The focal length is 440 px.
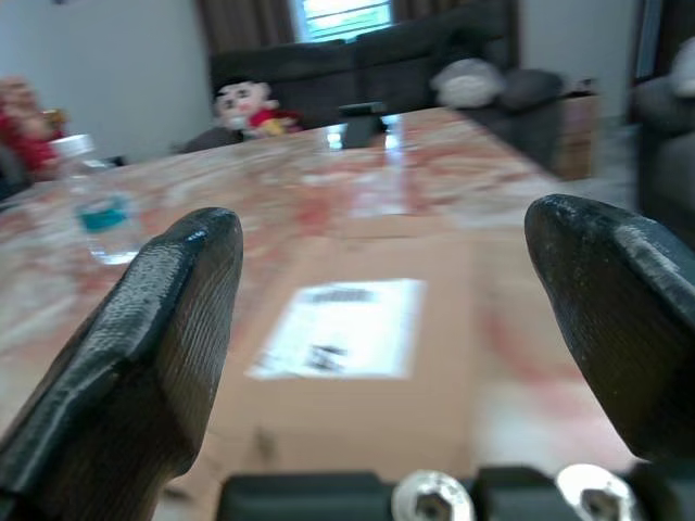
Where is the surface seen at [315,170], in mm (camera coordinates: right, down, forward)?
(-44, -124, 667)

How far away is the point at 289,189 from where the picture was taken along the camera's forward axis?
608mm

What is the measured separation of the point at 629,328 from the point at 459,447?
0.148m

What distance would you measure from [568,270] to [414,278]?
0.790 feet

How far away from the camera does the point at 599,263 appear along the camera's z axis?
0.234 feet

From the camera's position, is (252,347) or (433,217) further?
(433,217)

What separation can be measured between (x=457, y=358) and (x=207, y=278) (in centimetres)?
19.7

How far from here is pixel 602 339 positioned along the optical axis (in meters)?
0.073

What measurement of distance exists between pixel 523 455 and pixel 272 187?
506 millimetres

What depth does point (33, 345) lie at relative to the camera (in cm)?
35.9

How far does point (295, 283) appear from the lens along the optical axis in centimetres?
35.3

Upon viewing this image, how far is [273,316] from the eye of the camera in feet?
1.042

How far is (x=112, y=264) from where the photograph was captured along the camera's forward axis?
483 millimetres

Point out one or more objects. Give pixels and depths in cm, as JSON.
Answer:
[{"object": "cardboard", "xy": [358, 359], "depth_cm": 25.6}]

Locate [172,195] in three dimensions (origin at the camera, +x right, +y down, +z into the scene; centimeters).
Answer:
(-27.0, -9.0, 69.1)

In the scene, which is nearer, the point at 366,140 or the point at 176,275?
the point at 176,275

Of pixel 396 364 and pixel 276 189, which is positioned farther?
pixel 276 189

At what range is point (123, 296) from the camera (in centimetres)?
6.1
